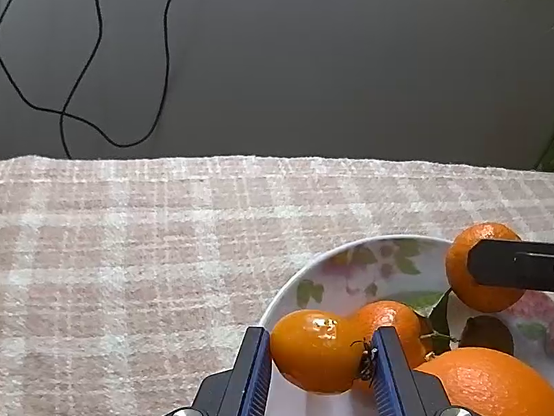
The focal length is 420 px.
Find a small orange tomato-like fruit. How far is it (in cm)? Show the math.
Location: (316, 349)
Edge pixels: (269, 339), (360, 362)
Apparent size = √((360 − 269)² + (362 − 339)²) = 94 px
Actual size ≈ 2.6 cm
Distance from the camera = focal length × actual size / apparent size = 420 × 2.6 / 94 = 11.6 cm
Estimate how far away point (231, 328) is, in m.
0.183
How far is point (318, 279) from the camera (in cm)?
17.5
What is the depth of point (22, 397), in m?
0.127
